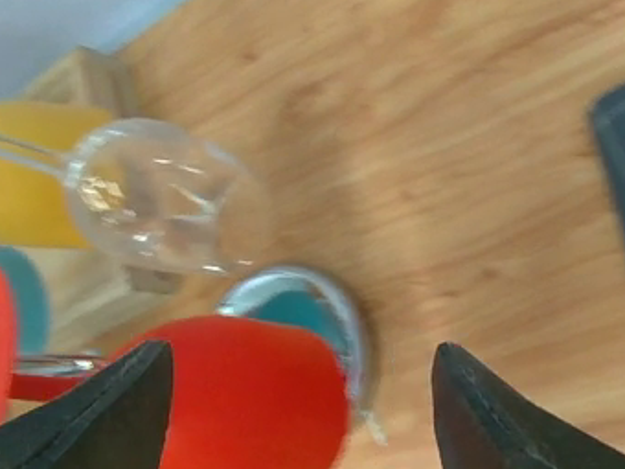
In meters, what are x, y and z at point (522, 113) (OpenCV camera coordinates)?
(0.140, -0.080, 0.475)

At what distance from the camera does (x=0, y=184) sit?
0.36 metres

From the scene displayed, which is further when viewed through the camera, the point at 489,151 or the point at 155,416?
the point at 489,151

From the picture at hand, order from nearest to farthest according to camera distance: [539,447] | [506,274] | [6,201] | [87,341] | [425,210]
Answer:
1. [539,447]
2. [6,201]
3. [506,274]
4. [425,210]
5. [87,341]

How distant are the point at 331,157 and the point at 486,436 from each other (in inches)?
18.10

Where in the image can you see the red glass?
(249, 407)

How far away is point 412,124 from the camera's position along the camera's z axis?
0.52 meters

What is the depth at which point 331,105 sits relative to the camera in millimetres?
557

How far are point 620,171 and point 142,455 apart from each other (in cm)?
36.9

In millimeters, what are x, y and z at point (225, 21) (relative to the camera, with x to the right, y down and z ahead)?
(-75, -184, 629)

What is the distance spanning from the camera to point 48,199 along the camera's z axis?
1.221 feet

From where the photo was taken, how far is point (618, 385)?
41.8 cm

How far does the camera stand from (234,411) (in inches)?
10.82

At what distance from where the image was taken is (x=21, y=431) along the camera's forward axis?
0.10m

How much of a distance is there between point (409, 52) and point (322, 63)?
7.4 centimetres

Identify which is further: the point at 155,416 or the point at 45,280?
the point at 45,280

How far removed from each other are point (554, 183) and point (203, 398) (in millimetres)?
288

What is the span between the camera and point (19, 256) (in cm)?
41.5
